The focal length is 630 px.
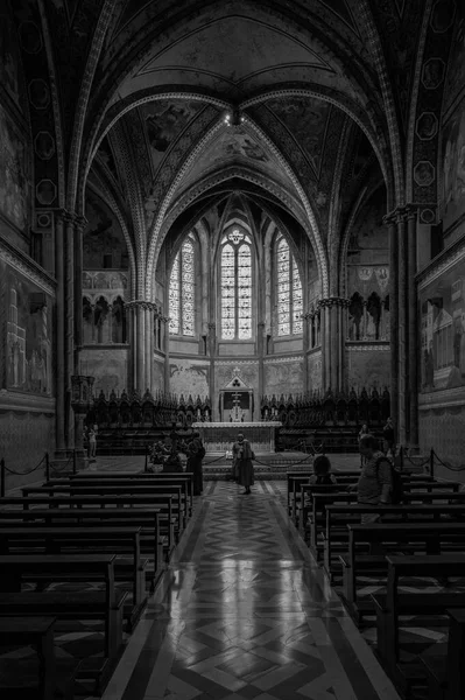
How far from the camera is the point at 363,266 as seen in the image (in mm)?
31609

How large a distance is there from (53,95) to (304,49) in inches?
338

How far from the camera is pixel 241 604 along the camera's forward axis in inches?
237

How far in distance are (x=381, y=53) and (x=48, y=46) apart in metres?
9.27

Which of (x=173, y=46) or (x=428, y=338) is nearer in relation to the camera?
(x=428, y=338)

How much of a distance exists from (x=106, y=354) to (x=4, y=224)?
1637 centimetres

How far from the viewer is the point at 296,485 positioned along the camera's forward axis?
38.9ft

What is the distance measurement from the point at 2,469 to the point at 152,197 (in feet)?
71.2

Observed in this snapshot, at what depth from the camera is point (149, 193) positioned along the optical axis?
97.7 ft

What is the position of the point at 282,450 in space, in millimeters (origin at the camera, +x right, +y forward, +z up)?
(2166, 27281, -4357)

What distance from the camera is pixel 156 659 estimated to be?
4.57 meters

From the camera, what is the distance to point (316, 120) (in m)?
26.6

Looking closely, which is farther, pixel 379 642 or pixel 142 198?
pixel 142 198

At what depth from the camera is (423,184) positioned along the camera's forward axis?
18422 mm

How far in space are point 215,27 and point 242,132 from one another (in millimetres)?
7946

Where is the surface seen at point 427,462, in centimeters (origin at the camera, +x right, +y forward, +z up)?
(514, 1666, -297)

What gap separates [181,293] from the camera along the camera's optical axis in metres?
38.2

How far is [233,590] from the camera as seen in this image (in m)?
6.52

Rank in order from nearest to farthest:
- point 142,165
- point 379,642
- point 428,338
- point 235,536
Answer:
point 379,642 < point 235,536 < point 428,338 < point 142,165

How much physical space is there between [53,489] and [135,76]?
16.5m

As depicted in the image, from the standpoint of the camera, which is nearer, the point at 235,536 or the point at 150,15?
the point at 235,536

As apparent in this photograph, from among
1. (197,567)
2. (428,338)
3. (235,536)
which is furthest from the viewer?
(428,338)

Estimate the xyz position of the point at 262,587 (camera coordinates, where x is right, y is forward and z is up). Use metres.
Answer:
(0.32, 6.64, -2.50)
